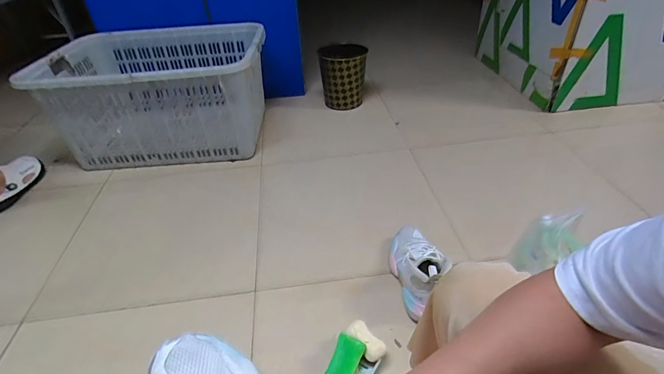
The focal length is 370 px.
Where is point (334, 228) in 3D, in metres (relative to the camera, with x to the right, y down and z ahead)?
(0.008, 0.137, 1.221)

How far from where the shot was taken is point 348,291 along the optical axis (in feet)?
3.310

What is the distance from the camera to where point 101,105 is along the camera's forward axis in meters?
1.358

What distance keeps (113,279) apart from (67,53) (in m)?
1.240

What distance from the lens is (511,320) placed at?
329mm

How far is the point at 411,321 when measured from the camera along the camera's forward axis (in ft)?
2.961

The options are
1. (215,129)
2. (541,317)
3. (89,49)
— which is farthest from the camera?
(89,49)

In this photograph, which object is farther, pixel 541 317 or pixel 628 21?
pixel 628 21

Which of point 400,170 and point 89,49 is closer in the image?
point 400,170

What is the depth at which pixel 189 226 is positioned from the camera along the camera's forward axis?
4.045 feet

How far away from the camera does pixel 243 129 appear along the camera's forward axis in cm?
153.5

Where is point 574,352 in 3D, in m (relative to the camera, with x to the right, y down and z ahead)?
(0.213, 0.145, 0.324)

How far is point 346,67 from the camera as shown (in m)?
1.740

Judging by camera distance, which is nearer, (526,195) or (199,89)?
(199,89)

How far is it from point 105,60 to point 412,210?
1.632m

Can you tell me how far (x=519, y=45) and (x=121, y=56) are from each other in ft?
6.506

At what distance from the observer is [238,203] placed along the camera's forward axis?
4.399ft

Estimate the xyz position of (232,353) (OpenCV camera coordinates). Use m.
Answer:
(-0.109, 0.182, 0.404)

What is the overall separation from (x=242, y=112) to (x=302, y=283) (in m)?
0.798

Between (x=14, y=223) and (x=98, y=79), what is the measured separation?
630 mm

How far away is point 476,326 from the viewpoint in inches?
13.58

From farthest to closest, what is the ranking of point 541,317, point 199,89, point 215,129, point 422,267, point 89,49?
point 89,49 → point 215,129 → point 199,89 → point 422,267 → point 541,317

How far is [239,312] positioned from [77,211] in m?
0.843
